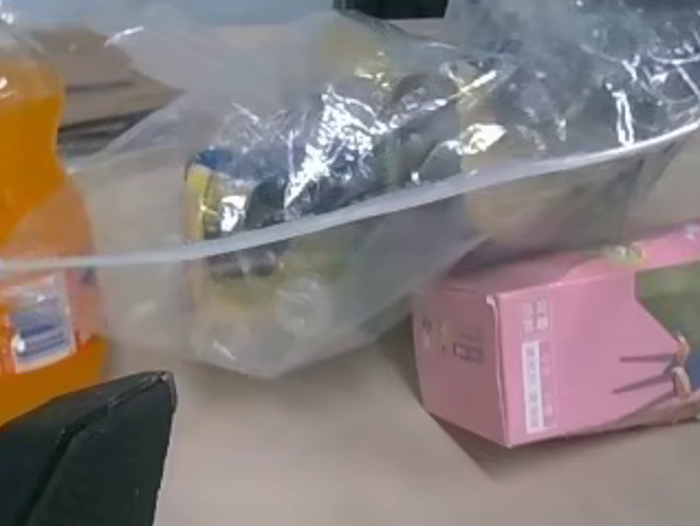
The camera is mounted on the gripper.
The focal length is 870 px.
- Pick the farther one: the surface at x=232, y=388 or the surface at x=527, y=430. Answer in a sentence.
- Of the two, the surface at x=232, y=388 and the surface at x=527, y=430, the farther is the surface at x=232, y=388.
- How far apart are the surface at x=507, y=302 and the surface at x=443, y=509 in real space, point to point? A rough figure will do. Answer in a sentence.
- A string stretched from the surface at x=507, y=302 to the surface at x=443, y=509 would measure 6 centimeters.
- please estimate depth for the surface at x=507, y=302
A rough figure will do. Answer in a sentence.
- From the lens, the surface at x=507, y=302 is about 25 centimeters away.
